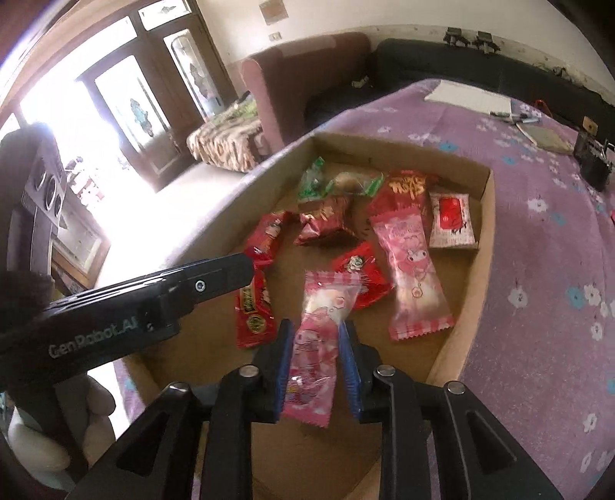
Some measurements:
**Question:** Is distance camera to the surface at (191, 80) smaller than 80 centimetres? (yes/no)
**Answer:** no

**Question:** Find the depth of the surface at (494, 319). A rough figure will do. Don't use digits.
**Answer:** twelve centimetres

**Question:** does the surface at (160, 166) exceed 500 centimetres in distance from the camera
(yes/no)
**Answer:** no

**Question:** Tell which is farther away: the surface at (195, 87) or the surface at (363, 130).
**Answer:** the surface at (195, 87)

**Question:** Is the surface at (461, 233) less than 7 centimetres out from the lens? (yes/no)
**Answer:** no

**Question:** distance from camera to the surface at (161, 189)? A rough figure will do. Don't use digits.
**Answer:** two hundred thirty-two centimetres

